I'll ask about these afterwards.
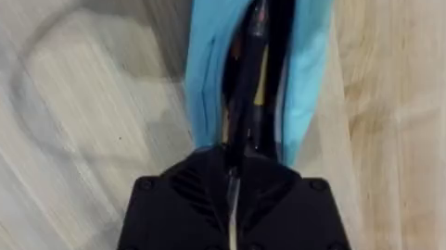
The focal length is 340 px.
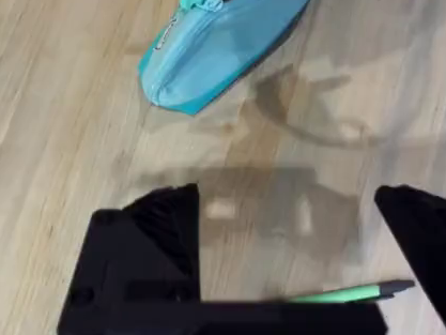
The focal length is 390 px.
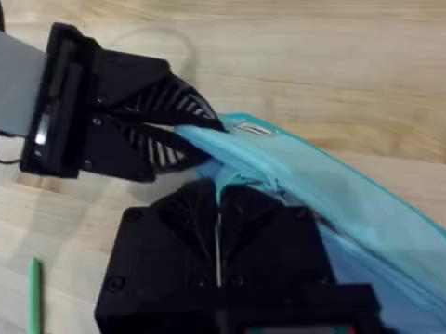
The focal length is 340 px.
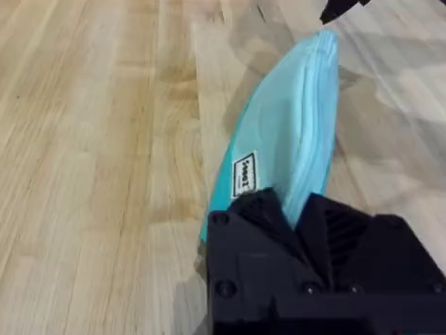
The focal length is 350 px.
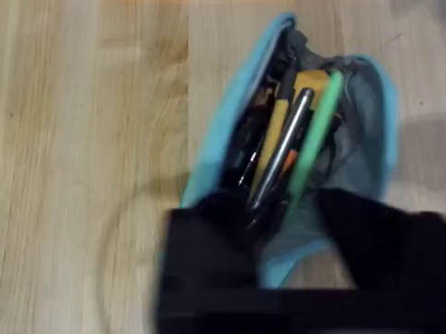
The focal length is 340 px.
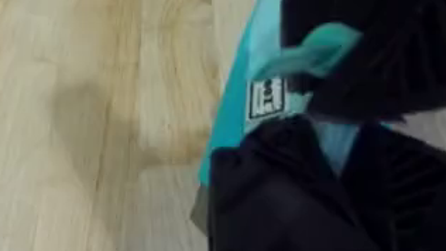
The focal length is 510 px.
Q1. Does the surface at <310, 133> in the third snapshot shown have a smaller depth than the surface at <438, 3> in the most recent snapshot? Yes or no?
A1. No

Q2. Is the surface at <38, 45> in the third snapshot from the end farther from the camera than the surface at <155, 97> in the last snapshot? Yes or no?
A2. Yes

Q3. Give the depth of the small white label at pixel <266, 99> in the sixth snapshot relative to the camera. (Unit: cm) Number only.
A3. 18.3

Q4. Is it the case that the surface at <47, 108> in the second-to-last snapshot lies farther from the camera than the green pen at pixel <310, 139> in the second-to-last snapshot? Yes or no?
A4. Yes

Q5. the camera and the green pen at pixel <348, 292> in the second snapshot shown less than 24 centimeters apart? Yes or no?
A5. No

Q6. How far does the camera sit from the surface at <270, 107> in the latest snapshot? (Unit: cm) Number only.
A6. 18.1

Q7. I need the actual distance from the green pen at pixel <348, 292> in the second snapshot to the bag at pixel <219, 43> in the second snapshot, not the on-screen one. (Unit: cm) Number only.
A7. 25.6

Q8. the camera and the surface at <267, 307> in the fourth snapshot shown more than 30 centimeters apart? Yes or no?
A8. No

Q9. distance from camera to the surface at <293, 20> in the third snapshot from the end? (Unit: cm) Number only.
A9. 51.7

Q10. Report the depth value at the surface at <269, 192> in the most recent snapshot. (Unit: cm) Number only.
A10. 12.0

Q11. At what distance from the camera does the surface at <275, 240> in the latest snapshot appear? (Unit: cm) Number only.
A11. 10.9

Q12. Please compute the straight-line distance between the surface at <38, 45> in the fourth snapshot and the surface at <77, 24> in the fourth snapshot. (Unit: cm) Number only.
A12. 6.4

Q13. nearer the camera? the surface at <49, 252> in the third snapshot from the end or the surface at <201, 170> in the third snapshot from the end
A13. surface at <49, 252> in the third snapshot from the end

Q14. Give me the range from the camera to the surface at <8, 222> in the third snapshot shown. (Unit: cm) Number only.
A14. 38.4

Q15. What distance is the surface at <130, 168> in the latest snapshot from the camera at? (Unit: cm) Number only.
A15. 25.5

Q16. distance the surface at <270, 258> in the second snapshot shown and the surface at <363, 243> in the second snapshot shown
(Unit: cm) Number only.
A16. 8.9

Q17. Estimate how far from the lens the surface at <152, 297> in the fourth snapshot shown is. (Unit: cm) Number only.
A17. 22.0

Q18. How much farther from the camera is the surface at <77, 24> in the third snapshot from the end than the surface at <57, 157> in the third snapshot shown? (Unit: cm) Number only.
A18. 21.5

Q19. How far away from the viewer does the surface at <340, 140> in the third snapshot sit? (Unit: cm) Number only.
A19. 29.5

